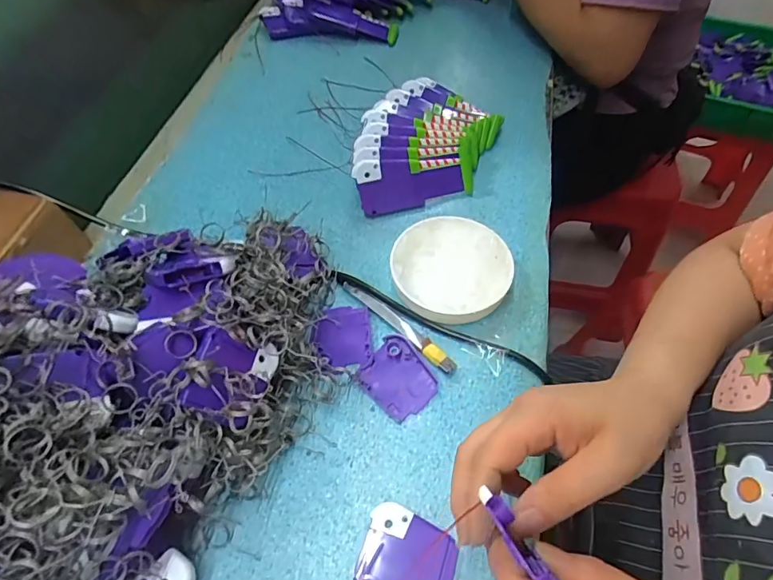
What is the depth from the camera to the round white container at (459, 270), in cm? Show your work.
Edges: (390, 270), (514, 270)
True size across the line of sight ≈ 11.2 cm
Size in the image = 514 − 390 = 124 px
Focal length ≈ 440 px
Distance = focal length × true size / size in the image = 440 × 11.2 / 124 = 39.7 cm
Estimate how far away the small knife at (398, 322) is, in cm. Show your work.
Edges: (345, 281), (453, 371)
True size across the line of sight ≈ 12.0 cm
Size in the image = √((453 − 345)² + (371 − 281)²) = 141 px
Distance = focal length × true size / size in the image = 440 × 12.0 / 141 = 37.4 cm
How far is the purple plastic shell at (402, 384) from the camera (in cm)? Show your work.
Edges: (373, 352), (425, 407)
True size across the line of sight ≈ 6.1 cm
Size in the image = √((425 − 373)² + (407 − 352)²) = 76 px
Distance = focal length × true size / size in the image = 440 × 6.1 / 76 = 35.3 cm
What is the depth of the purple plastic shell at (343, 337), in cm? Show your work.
Edges: (342, 306), (342, 368)
True size across the line of sight ≈ 5.3 cm
Size in the image = 368 − 306 = 62 px
Distance = focal length × true size / size in the image = 440 × 5.3 / 62 = 37.6 cm
